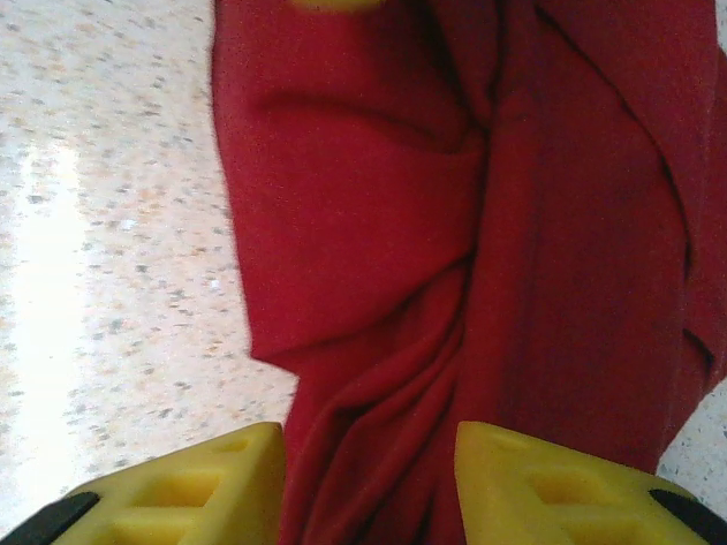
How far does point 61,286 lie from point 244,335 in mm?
71

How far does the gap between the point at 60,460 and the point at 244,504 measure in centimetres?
13.6

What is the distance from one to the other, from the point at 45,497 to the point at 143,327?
0.066 m

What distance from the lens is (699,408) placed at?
0.694 feet

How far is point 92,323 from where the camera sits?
0.169m

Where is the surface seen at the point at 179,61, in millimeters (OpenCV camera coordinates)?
(-79, -90, 192)

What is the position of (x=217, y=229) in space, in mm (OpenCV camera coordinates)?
(-60, -17, 184)

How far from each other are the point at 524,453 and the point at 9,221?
0.194 meters

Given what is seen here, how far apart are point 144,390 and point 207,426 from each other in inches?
1.09

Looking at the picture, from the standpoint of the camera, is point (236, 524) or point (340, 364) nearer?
point (236, 524)

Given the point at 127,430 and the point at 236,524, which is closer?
the point at 236,524

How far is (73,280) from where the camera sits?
170mm

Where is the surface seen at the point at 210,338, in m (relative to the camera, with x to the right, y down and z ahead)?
(-0.060, 0.026, 0.176)

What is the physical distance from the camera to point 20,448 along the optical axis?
158 mm

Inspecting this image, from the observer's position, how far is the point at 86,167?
0.584 feet

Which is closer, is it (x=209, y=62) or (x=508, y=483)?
(x=508, y=483)

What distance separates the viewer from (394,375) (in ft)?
0.419

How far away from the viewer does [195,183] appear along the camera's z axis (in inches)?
7.28

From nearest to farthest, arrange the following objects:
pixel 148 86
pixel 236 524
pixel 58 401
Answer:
pixel 236 524 → pixel 58 401 → pixel 148 86

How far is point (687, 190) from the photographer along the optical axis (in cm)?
16.7

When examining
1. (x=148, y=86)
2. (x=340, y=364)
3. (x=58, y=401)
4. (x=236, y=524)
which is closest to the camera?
(x=236, y=524)

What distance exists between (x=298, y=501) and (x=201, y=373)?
0.069 meters

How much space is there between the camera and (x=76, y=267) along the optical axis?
171 mm
